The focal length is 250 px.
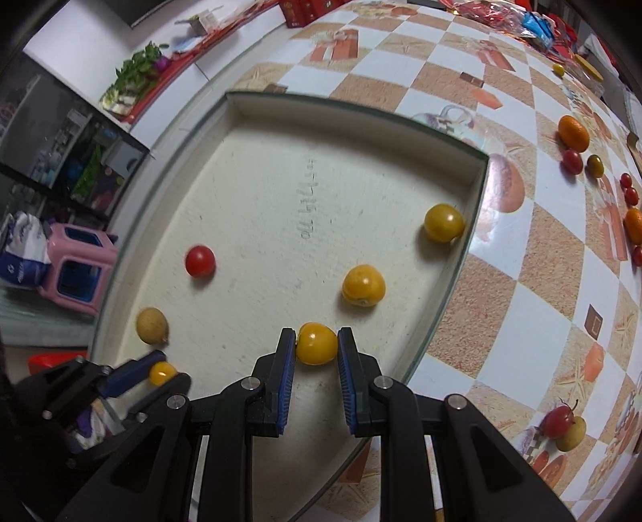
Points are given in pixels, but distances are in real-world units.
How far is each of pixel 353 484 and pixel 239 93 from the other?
301 millimetres

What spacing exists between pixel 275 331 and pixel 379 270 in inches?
2.75

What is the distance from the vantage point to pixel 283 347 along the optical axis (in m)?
0.102

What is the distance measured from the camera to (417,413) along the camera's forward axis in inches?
2.34

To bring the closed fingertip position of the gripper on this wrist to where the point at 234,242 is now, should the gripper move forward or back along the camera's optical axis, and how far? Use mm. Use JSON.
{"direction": "forward", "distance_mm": 31}

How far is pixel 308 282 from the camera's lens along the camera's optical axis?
0.144 metres

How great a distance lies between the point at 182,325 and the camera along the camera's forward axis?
0.158 meters

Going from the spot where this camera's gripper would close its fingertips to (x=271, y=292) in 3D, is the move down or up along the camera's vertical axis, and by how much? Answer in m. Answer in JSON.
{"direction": "up", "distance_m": 0.026}

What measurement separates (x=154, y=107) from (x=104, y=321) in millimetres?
1371

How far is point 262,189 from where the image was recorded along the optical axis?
16.4cm

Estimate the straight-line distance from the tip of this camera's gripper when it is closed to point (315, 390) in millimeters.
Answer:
30

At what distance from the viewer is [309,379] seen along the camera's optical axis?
5.22 inches

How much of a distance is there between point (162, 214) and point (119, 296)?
0.260 feet

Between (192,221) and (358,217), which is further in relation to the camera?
(192,221)

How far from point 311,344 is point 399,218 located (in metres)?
0.088

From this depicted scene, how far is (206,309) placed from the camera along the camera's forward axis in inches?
6.13

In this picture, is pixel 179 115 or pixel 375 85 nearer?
pixel 375 85

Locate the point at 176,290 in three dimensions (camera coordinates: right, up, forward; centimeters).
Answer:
(-10.5, -1.2, 16.6)

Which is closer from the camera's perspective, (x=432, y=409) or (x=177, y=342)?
(x=432, y=409)

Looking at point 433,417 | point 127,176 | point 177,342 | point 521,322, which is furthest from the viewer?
point 127,176

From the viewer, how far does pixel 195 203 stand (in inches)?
7.06

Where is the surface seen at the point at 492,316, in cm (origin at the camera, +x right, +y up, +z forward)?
(10.6, -2.5, 11.7)

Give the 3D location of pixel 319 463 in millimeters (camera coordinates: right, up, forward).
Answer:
(3, -117, 121)

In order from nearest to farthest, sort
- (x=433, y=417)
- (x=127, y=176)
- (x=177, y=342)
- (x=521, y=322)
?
(x=433, y=417) → (x=521, y=322) → (x=177, y=342) → (x=127, y=176)

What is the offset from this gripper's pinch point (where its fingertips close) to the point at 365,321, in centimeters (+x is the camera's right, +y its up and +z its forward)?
(2.7, 1.1, 0.4)

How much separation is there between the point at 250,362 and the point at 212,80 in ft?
5.413

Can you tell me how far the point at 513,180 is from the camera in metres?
0.127
